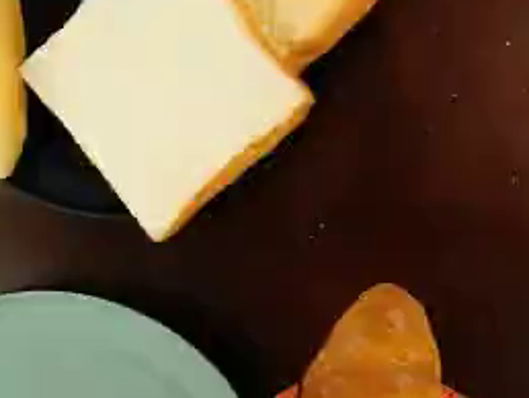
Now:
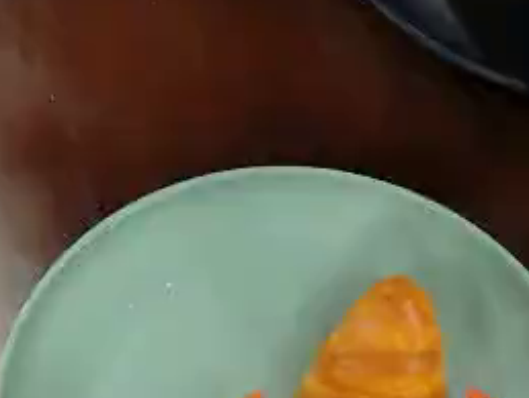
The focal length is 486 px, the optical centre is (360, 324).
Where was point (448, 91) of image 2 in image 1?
[94, 223]
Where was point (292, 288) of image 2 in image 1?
[35, 366]
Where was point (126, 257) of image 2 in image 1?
out of view
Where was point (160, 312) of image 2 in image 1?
out of view
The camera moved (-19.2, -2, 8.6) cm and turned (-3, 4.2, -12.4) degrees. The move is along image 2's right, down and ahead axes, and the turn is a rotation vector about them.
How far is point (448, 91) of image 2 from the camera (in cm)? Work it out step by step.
In image 1: (94, 223)
Lens distortion: small
Without the rotation = (94, 223) rotated by (3, -4.2, 12.4) degrees = (74, 129)
Disparity in x = 74 - 448 = -374 px
Pixels from centre = 74 - 360 = -286 px
Depth = (focal length * move right - pixels from centre * move ahead) / disparity = (486 * (-19.2) - (-286) * 8.6) / (-374) = (-9331.2 - (-2459.6)) / (-374) = -6871.6 / (-374) = 18.4 cm
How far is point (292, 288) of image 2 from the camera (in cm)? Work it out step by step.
In image 1: (35, 366)
Lens distortion: small
Without the rotation = (35, 366) rotated by (3, -4.2, 12.4) degrees = (-18, 264)
Disparity in x = -18 - 292 = -310 px
Pixels from centre = -18 - 360 = -378 px
Depth = (focal length * move right - pixels from centre * move ahead) / disparity = (486 * (-19.2) - (-378) * 8.6) / (-310) = (-9331.2 - (-3250.8)) / (-310) = -6080.4 / (-310) = 19.6 cm
